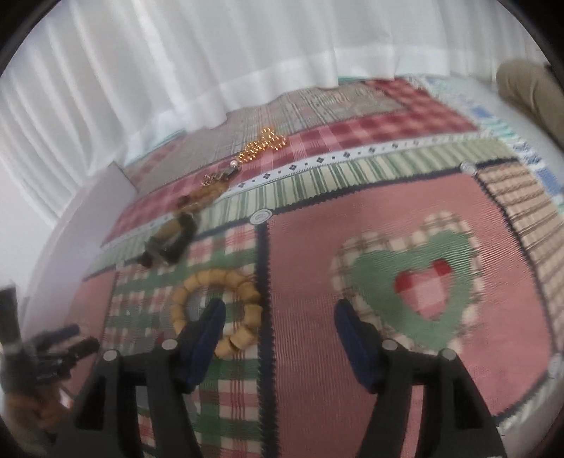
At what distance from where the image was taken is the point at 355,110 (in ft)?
0.990

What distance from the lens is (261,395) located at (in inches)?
4.75

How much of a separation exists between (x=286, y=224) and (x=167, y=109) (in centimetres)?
62.3

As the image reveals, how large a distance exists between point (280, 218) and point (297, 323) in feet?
0.338

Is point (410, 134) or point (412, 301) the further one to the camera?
point (410, 134)

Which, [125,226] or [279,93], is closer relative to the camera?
[125,226]

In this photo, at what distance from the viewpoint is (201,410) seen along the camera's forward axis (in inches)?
4.80

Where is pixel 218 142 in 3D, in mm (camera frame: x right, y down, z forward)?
(-122, -205, 393)

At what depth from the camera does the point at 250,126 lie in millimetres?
384

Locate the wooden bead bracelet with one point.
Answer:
(252, 316)

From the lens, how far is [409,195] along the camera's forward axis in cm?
17.3

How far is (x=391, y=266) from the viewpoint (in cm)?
14.3

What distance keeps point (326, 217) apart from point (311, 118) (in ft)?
0.764

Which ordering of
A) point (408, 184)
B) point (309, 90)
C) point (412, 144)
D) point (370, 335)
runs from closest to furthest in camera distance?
point (370, 335), point (408, 184), point (412, 144), point (309, 90)

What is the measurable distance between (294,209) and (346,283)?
9.2cm

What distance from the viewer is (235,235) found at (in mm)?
215

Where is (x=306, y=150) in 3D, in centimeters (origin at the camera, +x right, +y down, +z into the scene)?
(3.7, -12.0, 26.3)

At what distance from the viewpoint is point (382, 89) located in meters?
0.335
